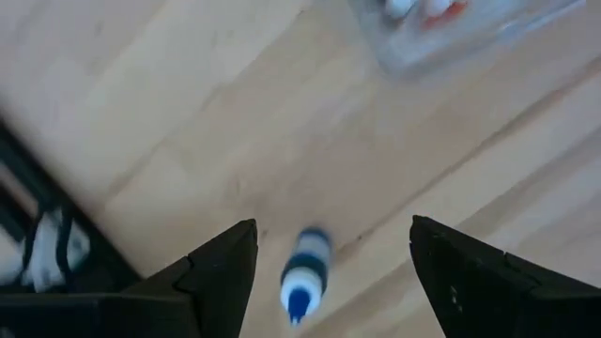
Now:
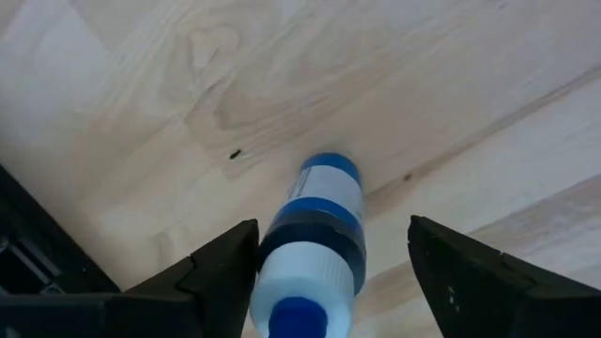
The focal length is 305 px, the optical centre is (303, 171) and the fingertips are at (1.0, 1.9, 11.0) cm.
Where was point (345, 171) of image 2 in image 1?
[321, 238]
